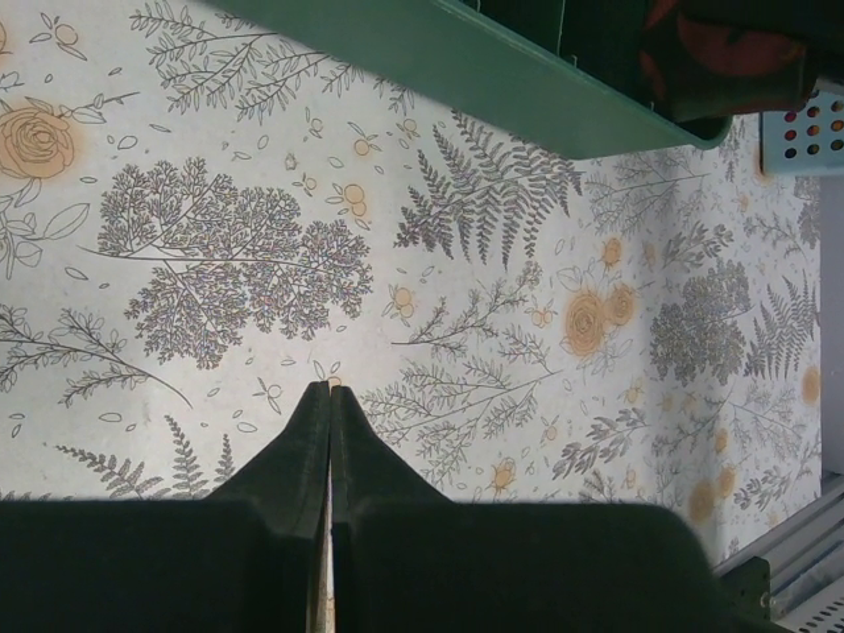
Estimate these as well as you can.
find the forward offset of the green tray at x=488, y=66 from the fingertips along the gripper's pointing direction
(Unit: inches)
6.6 inches
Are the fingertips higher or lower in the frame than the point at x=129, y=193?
Lower
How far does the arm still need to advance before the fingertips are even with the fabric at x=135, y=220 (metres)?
0.099 metres
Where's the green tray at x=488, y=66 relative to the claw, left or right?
Right
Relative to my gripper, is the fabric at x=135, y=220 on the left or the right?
Left
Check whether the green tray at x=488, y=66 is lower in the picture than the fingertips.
No
